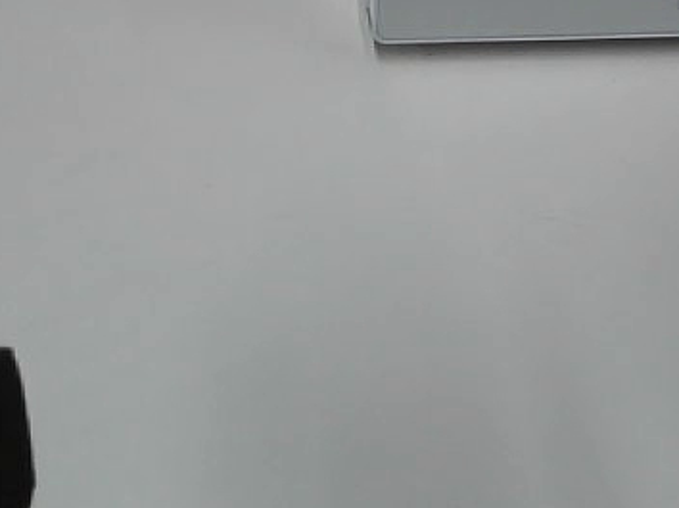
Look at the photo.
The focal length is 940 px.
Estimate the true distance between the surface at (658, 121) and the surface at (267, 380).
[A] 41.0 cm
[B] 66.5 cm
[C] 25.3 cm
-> C
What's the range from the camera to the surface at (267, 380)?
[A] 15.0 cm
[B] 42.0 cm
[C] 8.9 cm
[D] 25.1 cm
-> B
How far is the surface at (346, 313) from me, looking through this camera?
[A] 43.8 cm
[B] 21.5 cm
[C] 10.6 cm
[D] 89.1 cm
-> A
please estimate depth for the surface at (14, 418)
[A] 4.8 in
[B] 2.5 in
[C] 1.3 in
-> A
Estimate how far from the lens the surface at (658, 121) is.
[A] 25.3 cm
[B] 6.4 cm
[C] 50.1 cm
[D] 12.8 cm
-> C
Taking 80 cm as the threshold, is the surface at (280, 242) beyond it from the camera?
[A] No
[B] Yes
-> A
